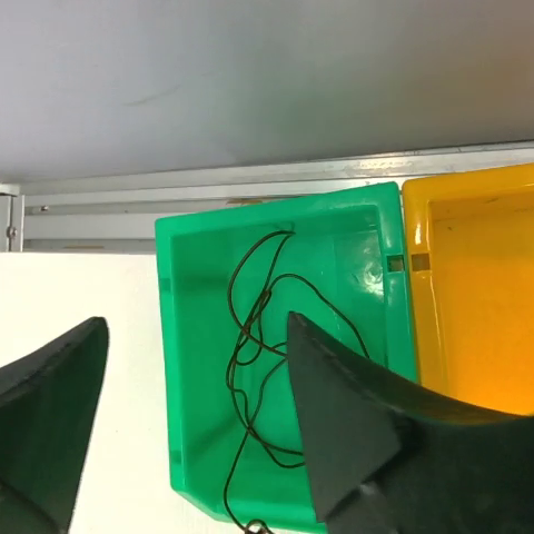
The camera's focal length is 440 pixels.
Horizontal direction for moving the green plastic bin at pixel (x=346, y=247) to the yellow bin at pixel (x=484, y=233)? (left/right)
A: left
B: right
Answer: B
would the gripper's fingertips end up beyond the yellow bin at pixel (x=484, y=233) after going 6.2 inches forward?
A: Yes
B: No
Answer: A
